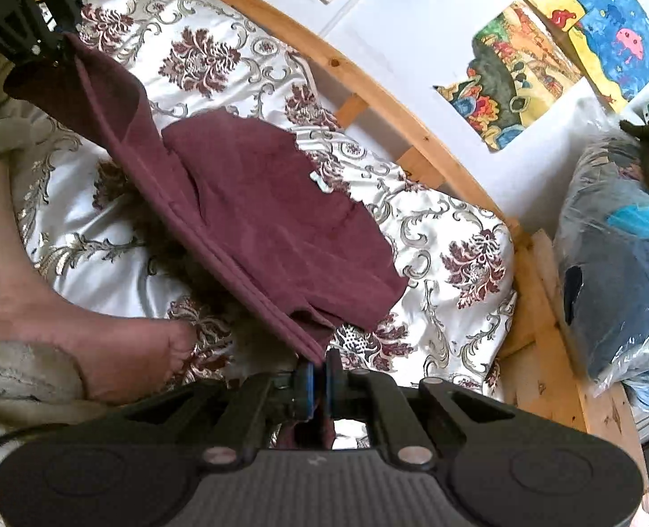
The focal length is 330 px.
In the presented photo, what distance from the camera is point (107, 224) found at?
0.29 metres

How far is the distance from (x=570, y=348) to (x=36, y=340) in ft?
2.29

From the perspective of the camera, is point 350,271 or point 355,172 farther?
point 355,172

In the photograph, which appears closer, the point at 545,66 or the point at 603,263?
the point at 603,263

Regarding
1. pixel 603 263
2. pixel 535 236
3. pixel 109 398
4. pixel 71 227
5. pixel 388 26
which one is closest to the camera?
pixel 109 398

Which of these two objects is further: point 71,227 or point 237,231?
point 237,231

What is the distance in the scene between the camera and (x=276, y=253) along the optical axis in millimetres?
423

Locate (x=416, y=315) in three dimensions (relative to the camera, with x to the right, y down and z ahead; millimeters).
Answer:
(146, 81, 509)

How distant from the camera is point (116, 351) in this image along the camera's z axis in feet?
0.72

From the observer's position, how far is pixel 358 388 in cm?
10.0

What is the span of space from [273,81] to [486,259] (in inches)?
23.58

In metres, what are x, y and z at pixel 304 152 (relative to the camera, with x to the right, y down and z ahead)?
(-0.036, -0.209, 0.601)

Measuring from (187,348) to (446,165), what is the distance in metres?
0.71

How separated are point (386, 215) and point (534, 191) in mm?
490

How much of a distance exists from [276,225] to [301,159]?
7.19 inches

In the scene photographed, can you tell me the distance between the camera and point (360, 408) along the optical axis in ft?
0.31

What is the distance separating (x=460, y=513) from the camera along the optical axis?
0.04m

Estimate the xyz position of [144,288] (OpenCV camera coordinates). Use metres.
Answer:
(-0.174, 0.023, 0.288)

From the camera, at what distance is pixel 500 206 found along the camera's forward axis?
824 mm

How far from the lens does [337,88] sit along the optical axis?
29.60 inches

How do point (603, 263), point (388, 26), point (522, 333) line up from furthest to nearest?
point (388, 26)
point (522, 333)
point (603, 263)

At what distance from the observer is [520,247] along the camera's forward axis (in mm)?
762

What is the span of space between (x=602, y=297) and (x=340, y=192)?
47.3 cm
